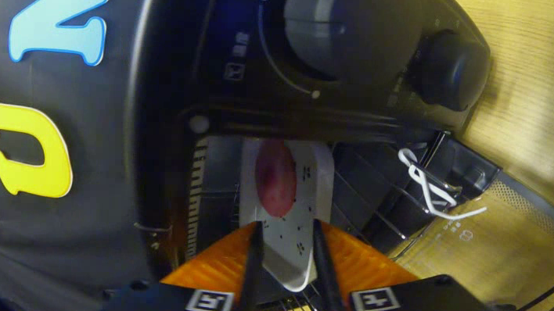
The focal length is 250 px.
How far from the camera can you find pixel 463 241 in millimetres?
113

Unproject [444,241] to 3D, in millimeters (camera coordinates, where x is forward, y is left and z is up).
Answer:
(124, -103, -68)

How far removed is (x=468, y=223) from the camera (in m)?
0.112

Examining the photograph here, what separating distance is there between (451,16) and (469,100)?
3.9cm

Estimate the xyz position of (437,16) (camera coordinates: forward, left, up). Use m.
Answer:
(0.062, -0.057, 0.054)

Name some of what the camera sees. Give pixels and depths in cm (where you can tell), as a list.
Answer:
- white looped cord [429,186]
- black toaster oven [284,14]
- large grey knob [343,18]
- wire rack [378,201]
- small white plate [300,209]
- smaller dark knob [448,69]: 6.5 cm

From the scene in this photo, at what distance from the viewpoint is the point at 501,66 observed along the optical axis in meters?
0.092

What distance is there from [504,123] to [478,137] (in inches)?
0.79

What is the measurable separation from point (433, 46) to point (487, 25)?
0.093 meters

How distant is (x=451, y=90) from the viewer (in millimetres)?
69

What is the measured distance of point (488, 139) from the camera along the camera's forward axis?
106 millimetres

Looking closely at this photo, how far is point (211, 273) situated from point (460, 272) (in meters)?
0.145

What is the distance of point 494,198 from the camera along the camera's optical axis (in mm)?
97

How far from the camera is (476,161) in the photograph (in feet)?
0.324

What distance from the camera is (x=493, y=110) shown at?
10.2 centimetres
